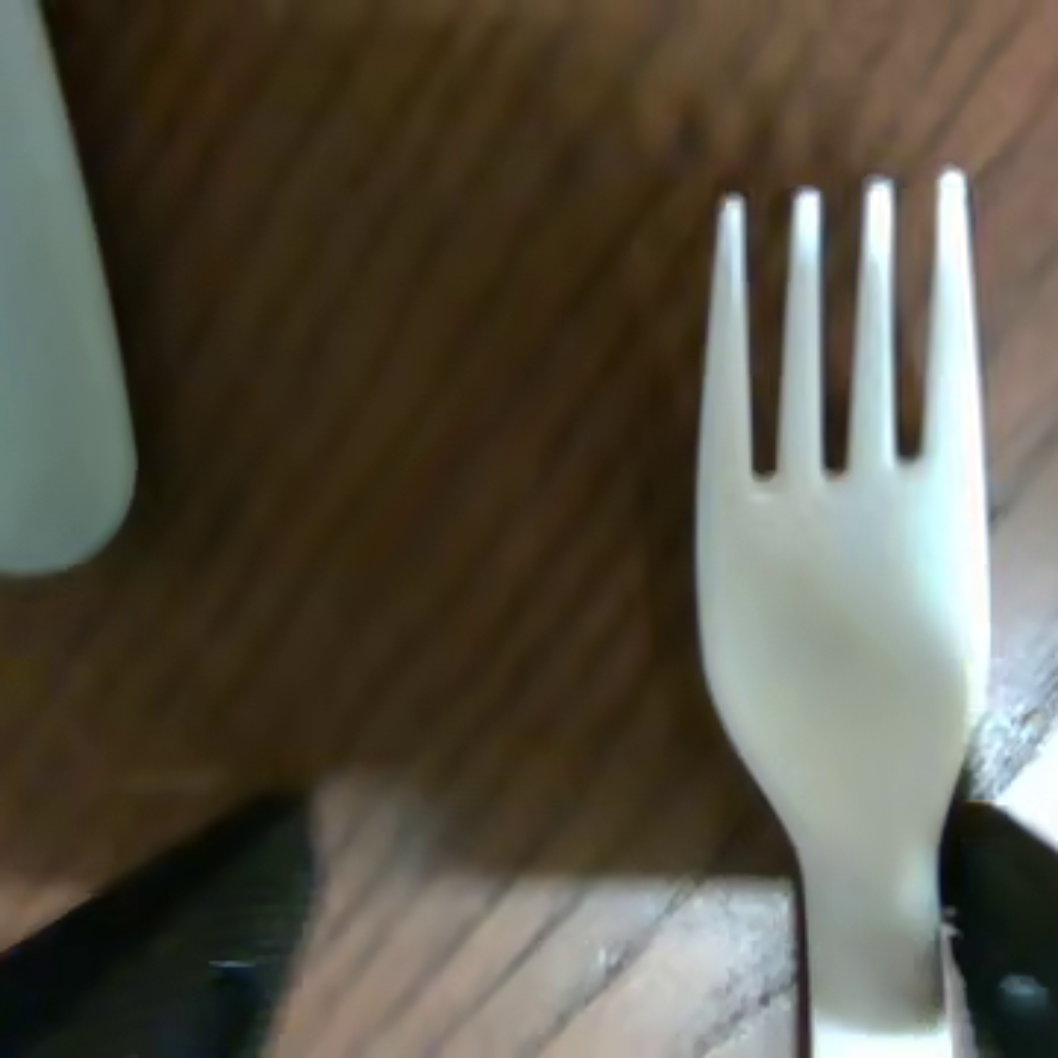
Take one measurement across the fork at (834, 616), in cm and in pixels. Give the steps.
Real span ≈ 2.7 cm
Opposite edges: (698, 622), (988, 611)
Span in the image = sqrt((988 - 698)^2 + (622 - 611)^2) = 290 px
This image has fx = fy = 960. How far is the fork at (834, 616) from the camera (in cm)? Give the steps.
Depth = focal length * real span / span in the image = 960 * 2.7 / 290 = 8.9 cm
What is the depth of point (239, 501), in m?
0.090
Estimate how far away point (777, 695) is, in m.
0.088
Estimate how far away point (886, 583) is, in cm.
8.6
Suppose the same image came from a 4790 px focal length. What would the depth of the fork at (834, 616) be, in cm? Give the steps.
Depth = focal length * real span / span in the image = 4790 * 2.7 / 290 = 44.6 cm
